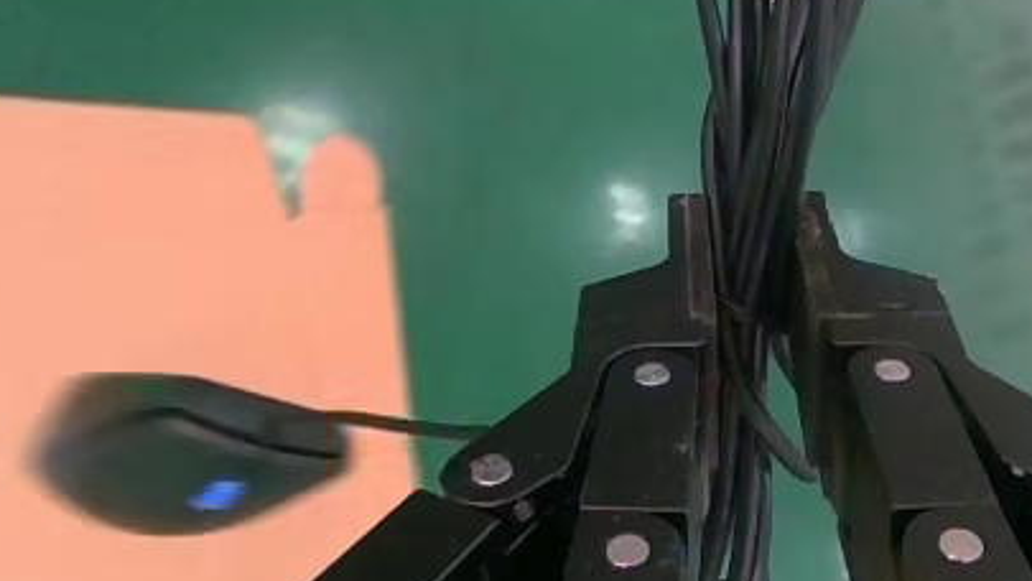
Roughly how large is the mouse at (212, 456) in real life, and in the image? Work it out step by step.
Real size ≈ 15.3 cm
Edges: (37, 449), (347, 462)
Apparent size = √((347 - 37)² + (462 - 449)²) = 310 px
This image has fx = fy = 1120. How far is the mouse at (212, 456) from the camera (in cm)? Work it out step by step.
Distance from the camera = focal length · real size / apparent size = 1120 · 15.3 / 310 = 55.3 cm
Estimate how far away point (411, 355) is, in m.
0.659
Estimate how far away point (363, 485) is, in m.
0.595
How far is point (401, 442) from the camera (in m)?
0.617
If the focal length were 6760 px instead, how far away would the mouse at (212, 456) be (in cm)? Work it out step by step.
Distance from the camera = focal length · real size / apparent size = 6760 · 15.3 / 310 = 333.6 cm
